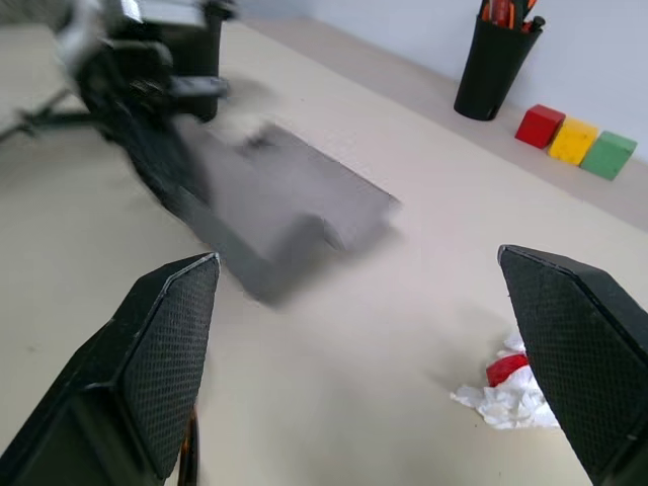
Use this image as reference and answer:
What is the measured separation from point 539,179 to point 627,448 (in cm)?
42.9

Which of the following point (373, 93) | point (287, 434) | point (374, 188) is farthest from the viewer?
point (373, 93)

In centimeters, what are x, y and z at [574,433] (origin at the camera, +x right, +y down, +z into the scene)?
(4.6, 3.4, 7.2)

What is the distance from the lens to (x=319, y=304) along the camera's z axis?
0.248m

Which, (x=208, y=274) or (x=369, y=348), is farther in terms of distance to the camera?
(x=369, y=348)

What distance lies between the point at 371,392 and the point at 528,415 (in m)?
0.081

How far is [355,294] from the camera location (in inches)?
10.20

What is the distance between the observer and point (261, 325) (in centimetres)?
22.9

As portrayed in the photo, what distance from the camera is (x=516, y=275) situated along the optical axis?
92 millimetres

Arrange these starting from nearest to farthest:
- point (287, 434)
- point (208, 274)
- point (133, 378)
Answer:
1. point (133, 378)
2. point (208, 274)
3. point (287, 434)

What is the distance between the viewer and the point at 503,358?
214 mm

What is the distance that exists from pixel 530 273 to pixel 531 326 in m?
0.011

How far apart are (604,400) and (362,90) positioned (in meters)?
0.562

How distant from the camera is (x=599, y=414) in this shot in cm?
6.5

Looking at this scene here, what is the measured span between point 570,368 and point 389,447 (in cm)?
13.7

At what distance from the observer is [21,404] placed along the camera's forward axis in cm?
18.0

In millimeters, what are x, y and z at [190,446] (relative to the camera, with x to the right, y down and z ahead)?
(-57, 90, 175)

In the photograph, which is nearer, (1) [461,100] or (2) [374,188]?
(2) [374,188]

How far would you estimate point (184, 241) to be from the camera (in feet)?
0.856

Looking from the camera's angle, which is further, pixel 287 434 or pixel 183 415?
pixel 287 434

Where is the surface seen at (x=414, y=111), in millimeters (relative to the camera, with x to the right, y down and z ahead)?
(127, -176, 536)

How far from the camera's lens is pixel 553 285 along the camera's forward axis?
3.07 inches

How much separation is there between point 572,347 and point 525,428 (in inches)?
6.27
